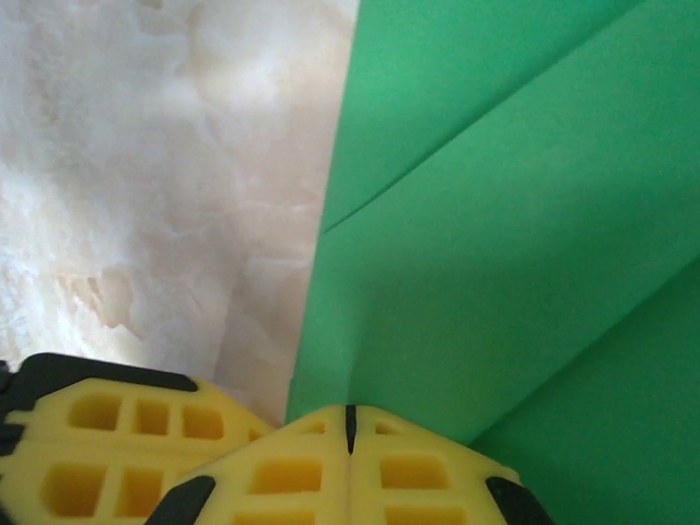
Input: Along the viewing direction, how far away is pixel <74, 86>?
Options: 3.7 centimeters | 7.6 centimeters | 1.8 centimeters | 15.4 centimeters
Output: 15.4 centimeters
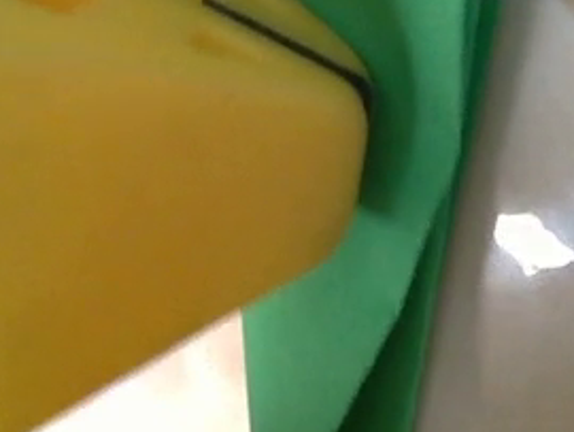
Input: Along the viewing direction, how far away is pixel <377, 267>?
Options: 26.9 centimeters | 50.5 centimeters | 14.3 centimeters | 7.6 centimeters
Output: 7.6 centimeters
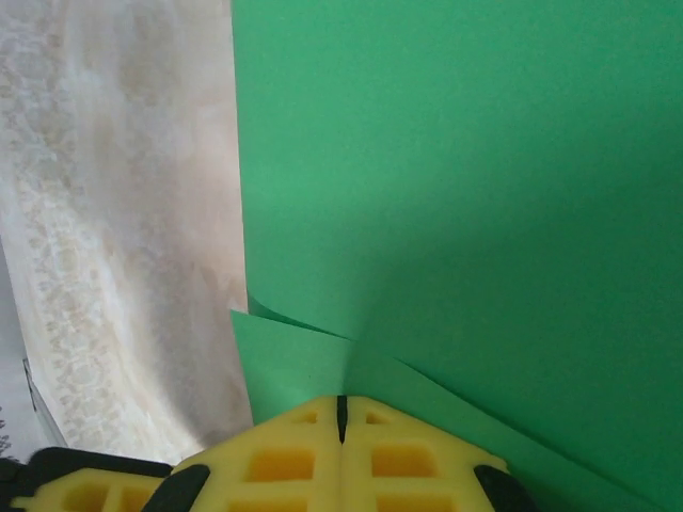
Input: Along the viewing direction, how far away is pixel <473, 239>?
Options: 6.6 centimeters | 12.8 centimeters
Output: 6.6 centimeters
